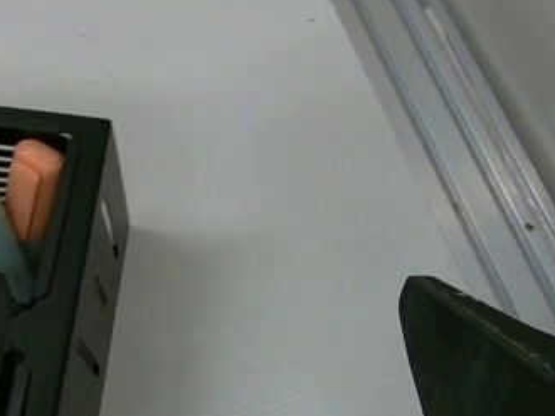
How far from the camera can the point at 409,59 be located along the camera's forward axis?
495 mm

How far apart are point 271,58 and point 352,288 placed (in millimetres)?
167

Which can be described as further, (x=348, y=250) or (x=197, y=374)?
(x=348, y=250)

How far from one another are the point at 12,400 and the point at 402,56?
370 millimetres

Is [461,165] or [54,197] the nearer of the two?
[54,197]

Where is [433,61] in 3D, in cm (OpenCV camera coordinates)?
(11.3, -10.8, 50.1)

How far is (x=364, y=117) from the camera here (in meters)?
0.449

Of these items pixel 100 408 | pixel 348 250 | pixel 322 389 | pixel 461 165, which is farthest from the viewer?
pixel 461 165

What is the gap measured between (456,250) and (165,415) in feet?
0.683

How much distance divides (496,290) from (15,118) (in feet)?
1.004

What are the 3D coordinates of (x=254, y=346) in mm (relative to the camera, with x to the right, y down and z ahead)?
(-14, 78, 380)

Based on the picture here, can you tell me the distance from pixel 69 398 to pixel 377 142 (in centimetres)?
26.6

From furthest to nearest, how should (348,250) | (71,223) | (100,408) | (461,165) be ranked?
(461,165) → (348,250) → (100,408) → (71,223)

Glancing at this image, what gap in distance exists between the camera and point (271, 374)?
375 mm

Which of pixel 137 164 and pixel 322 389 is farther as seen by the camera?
pixel 137 164

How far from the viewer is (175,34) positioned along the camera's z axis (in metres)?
0.453

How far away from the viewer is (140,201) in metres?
0.403

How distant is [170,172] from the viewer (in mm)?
413

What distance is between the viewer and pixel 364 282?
0.405m

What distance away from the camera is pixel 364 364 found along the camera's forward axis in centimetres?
38.5

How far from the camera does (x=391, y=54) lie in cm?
49.2

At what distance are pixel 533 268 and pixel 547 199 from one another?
0.056 m

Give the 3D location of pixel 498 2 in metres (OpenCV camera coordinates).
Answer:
(0.164, -0.153, 0.511)
